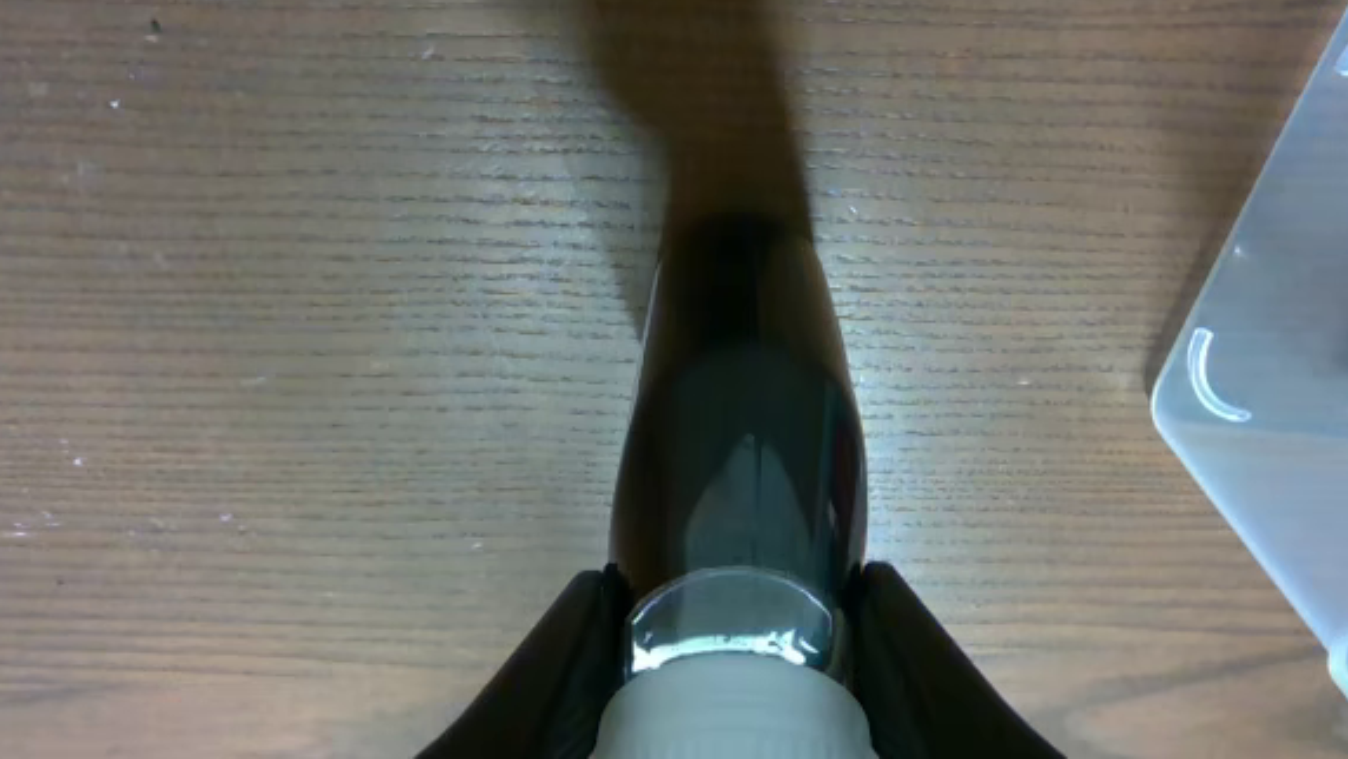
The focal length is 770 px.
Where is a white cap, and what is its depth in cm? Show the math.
Position in the image: (727, 703)
Endpoints: (609, 705), (858, 705)
Size in pixels = 858 − 609 = 249 px
Actual size ≈ 2.5 cm
Depth = focal length × actual size ÷ size in pixels = 770 × 2.5 ÷ 249 = 7.7 cm
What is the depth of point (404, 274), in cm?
15.0
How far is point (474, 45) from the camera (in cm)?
12.9
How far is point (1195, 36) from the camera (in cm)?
13.5
